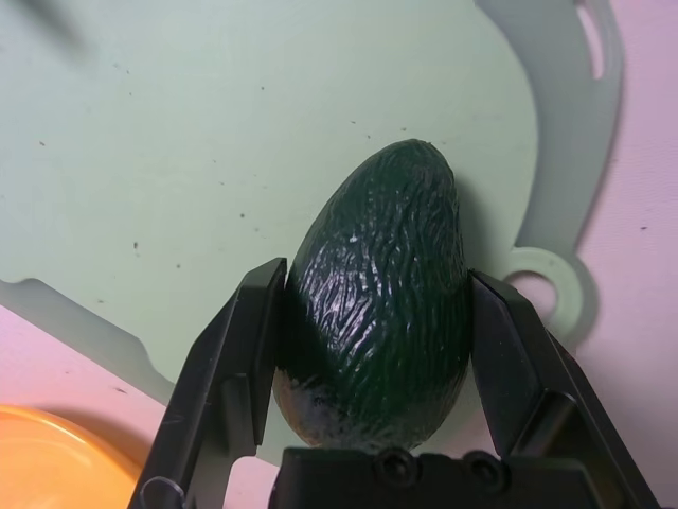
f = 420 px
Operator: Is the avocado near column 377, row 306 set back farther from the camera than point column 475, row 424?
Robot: No.
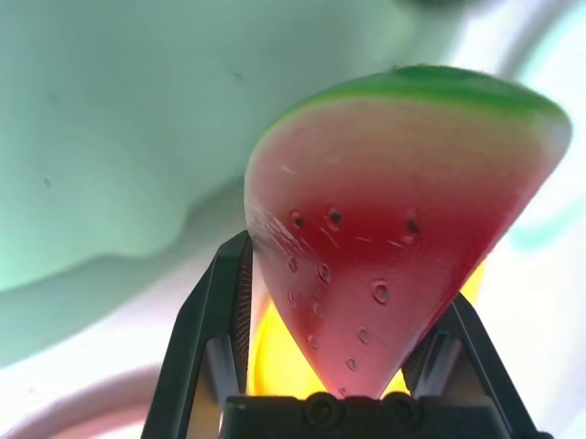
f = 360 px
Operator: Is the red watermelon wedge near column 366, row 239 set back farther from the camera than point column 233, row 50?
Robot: No.
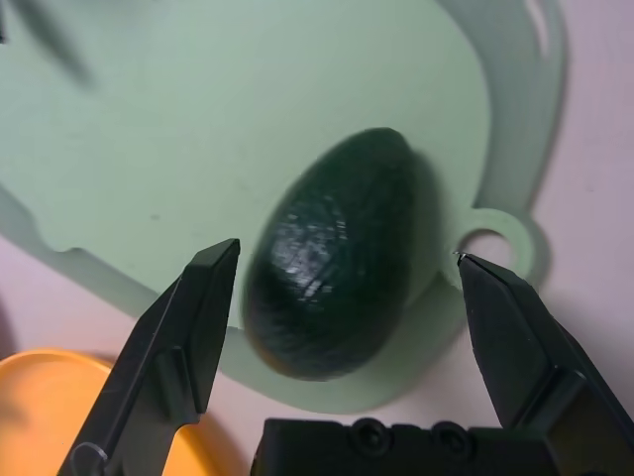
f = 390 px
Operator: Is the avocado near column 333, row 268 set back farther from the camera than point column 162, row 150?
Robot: No.
